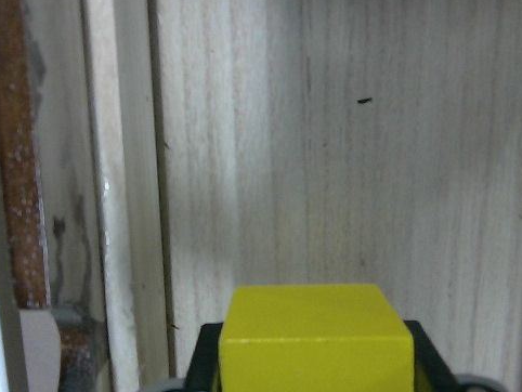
Need depth of the block located at column 314, row 355 from the camera.
12.5 cm.
